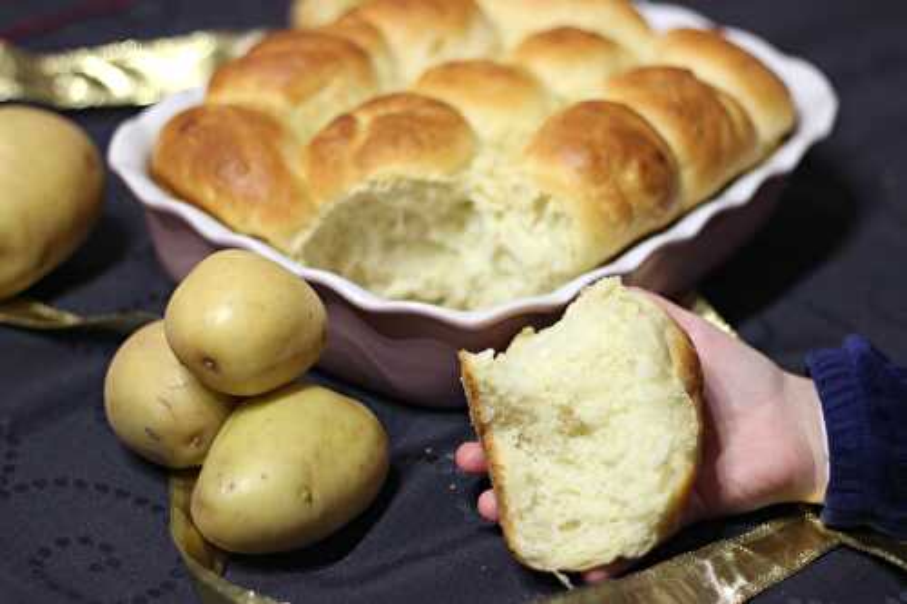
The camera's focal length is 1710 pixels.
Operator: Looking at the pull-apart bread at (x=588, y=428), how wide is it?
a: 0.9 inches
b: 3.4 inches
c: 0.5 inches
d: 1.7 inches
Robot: b
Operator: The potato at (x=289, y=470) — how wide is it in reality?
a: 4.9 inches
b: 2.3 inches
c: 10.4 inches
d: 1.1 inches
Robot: b
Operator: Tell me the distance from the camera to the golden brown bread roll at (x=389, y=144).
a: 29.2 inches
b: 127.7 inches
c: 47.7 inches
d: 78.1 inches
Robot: a
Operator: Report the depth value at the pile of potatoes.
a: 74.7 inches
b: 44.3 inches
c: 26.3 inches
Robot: c
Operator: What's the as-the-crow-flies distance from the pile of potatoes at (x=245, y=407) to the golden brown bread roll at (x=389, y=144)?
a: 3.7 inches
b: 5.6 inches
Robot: b
